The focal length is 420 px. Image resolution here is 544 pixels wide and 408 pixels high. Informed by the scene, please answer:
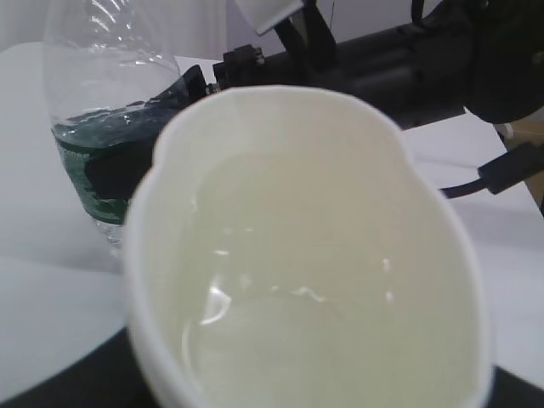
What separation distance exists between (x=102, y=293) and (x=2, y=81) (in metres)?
0.334

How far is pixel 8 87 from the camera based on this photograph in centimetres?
44.5

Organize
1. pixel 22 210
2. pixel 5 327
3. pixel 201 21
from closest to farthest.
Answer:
pixel 5 327
pixel 22 210
pixel 201 21

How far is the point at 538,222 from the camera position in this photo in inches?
12.83

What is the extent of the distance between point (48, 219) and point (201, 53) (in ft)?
3.619

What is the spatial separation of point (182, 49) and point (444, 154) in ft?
3.104

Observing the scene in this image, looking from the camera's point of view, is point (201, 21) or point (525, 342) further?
point (201, 21)

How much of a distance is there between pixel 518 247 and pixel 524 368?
0.100 m

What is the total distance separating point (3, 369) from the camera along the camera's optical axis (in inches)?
8.11

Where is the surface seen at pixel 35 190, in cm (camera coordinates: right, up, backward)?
(-17.7, 0.0, -31.5)

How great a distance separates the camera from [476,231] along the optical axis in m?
0.309

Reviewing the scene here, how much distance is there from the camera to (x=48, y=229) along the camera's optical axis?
0.932 ft

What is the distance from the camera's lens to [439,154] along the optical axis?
1.293ft

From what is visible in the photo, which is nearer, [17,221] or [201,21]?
[17,221]

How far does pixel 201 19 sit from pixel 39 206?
3.524 feet

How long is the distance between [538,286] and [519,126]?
6.245ft

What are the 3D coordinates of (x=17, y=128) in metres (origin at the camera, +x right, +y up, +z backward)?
(-0.230, 0.056, -0.382)

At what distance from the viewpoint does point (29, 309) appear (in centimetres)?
23.5

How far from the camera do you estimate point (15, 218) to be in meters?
0.291

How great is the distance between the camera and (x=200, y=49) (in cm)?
128.6

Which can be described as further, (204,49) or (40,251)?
(204,49)

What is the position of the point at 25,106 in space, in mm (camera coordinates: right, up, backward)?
(-242, 82, -415)

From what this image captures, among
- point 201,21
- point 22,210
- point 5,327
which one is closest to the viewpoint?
point 5,327
